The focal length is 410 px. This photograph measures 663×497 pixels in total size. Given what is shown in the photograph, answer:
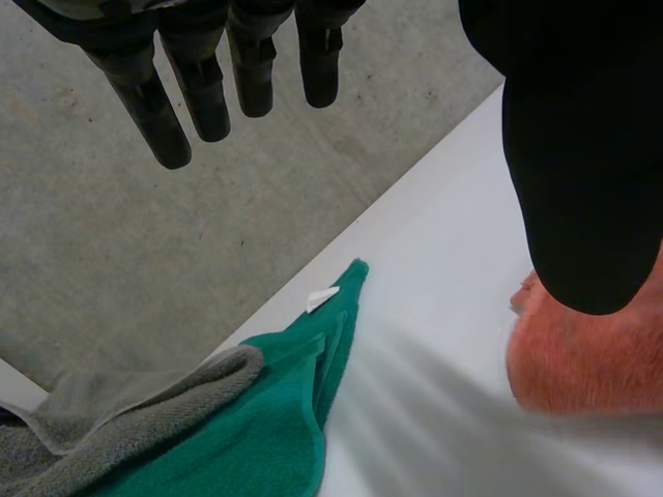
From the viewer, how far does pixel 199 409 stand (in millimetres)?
341

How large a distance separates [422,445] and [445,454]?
0.061ft

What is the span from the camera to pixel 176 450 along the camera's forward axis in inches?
12.50

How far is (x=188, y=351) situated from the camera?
0.66m

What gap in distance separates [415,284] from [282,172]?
35.1cm

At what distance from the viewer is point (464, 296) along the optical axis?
334 mm

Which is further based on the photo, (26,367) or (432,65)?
(432,65)

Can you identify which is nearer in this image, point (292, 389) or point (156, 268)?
point (292, 389)

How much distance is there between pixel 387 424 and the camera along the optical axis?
0.928 ft

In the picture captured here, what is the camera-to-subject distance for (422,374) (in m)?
0.30

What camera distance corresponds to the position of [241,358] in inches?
14.35

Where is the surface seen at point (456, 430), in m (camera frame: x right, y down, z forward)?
(0.075, 0.108, 0.244)

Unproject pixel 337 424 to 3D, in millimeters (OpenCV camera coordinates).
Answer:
(4, 135, 317)

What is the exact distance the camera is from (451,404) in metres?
0.26

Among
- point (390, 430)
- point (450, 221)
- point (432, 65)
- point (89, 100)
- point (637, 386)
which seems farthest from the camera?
point (432, 65)

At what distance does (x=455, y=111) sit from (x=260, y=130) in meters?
0.36

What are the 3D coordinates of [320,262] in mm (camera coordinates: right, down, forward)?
(-19, 17, 655)

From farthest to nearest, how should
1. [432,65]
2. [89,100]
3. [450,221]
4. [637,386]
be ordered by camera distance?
1. [432,65]
2. [89,100]
3. [450,221]
4. [637,386]

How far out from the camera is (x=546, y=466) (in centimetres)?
19.5

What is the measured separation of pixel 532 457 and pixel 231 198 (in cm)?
54.8

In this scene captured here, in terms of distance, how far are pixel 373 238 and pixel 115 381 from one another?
38.1 centimetres

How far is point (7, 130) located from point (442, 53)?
684mm
